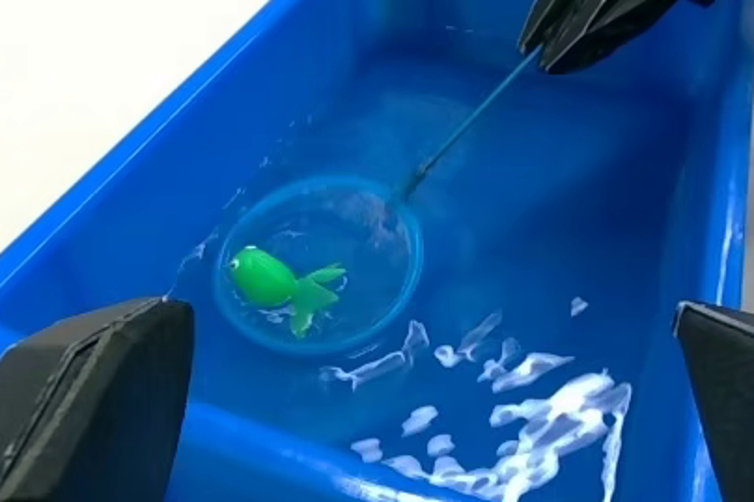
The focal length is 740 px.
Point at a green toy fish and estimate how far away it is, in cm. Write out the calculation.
Position in the image: (269, 284)
Endpoints: (245, 247), (325, 306)
Apparent span = sqrt((325 - 245)**2 + (306 - 247)**2) = 99 px
True span ~ 3.5 cm
Depth = focal length * true span / apparent span = 740 * 3.5 / 99 = 26.2 cm
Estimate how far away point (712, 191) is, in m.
0.23
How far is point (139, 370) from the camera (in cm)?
7.7
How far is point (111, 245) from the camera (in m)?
0.24
